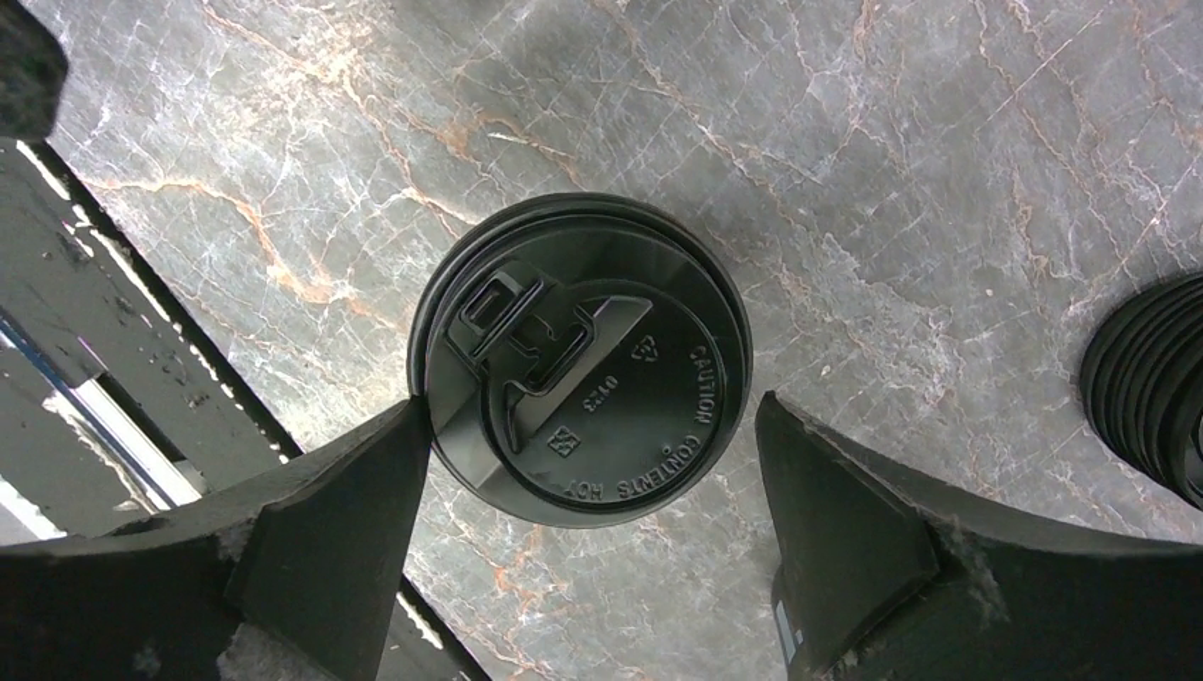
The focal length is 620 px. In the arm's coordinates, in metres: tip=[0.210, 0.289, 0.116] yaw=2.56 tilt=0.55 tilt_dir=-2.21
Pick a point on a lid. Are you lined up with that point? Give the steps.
Lid: pixel (582, 351)
Where the gripper would land: (591, 407)
Error right in the picture ≈ -0.002 m
Error up in the picture ≈ 0.016 m
Picture right, in the arm's axes = (cos(yaw), sin(yaw)) = (cos(2.56), sin(2.56)) = (-0.836, 0.549)
Picture up, in the arm's axes = (-sin(yaw), cos(yaw)) = (-0.549, -0.836)
Move = error right · picture right + error up · picture up = -0.002 · (-0.836, 0.549) + 0.016 · (-0.549, -0.836) = (-0.007, -0.014) m
Goal = tip + move = (0.210, 0.289) + (-0.007, -0.014) = (0.203, 0.275) m
Length of the move = √((-0.007)² + (-0.014)²) = 0.016 m
Lined up (within 0.02 m)? 0.016 < 0.02, so yes
